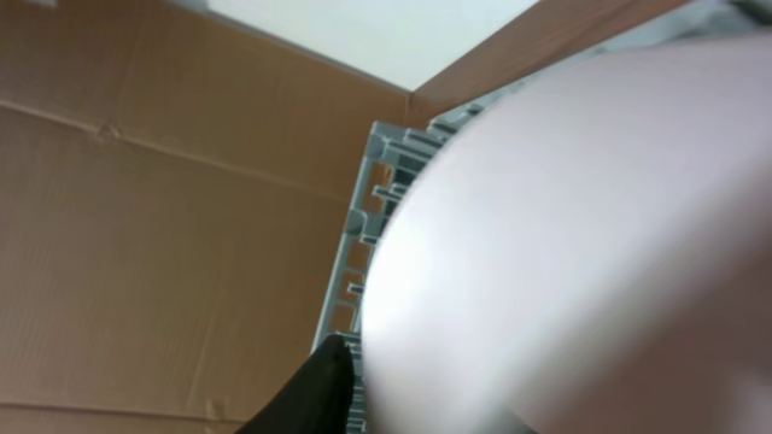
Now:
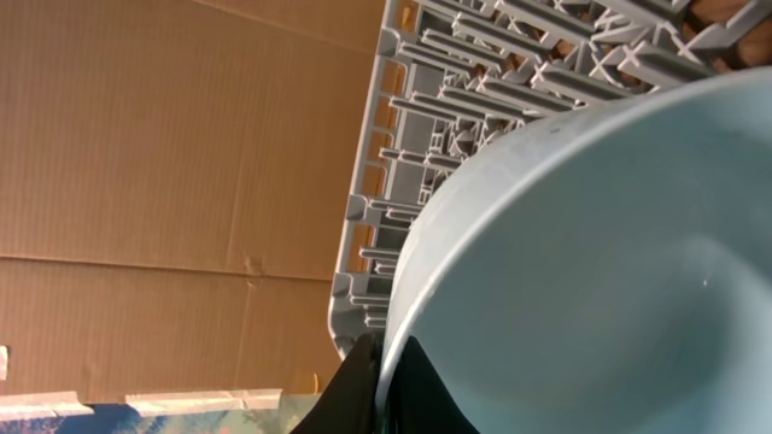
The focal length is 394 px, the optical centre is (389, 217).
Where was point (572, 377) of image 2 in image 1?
out of view
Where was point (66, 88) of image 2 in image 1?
[58, 235]
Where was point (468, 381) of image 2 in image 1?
out of view
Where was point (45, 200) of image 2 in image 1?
[11, 341]
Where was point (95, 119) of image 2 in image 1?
[79, 263]
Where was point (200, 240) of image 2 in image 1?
[163, 382]
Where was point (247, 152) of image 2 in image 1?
[223, 295]
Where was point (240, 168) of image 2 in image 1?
[214, 310]
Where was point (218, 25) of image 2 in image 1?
[210, 179]
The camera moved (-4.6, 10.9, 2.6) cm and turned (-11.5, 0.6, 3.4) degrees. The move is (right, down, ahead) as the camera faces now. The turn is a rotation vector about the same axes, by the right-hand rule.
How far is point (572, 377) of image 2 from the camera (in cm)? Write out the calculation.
In image 1: out of view, so can't triangulate
Estimated depth: about 14.2 cm
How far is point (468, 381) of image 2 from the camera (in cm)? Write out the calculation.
In image 1: out of view, so can't triangulate
Estimated depth: about 13.4 cm
